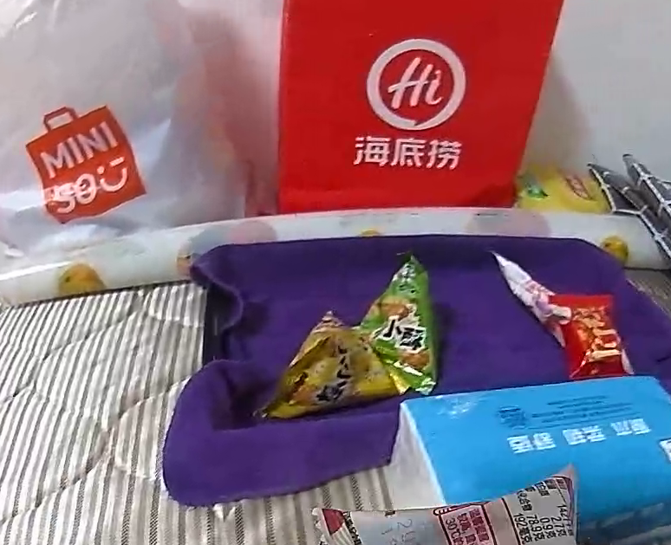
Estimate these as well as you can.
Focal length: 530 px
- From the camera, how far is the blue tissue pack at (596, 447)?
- 214 mm
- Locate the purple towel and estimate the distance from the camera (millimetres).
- (318, 447), 257 mm
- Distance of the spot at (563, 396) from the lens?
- 245 mm
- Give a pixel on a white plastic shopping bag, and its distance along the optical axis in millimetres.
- (84, 109), 378 mm
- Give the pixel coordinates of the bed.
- (49, 516)
